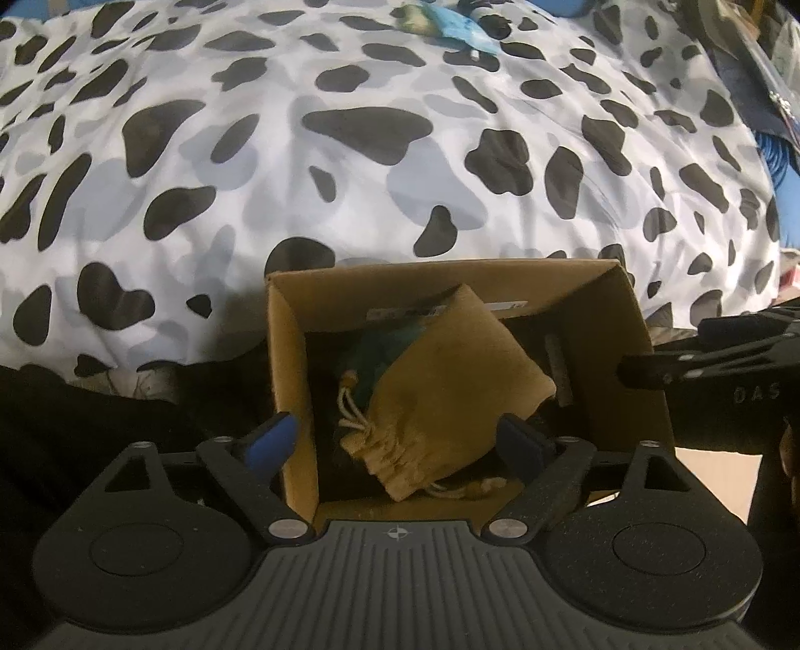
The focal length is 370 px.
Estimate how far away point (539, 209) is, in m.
0.290
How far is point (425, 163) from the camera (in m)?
0.272
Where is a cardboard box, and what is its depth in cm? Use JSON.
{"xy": [584, 301], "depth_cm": 29.1}
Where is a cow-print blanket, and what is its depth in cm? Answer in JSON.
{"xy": [187, 150], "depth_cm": 23.2}
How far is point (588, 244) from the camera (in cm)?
30.7
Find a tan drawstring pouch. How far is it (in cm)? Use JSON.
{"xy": [437, 405], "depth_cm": 22.3}
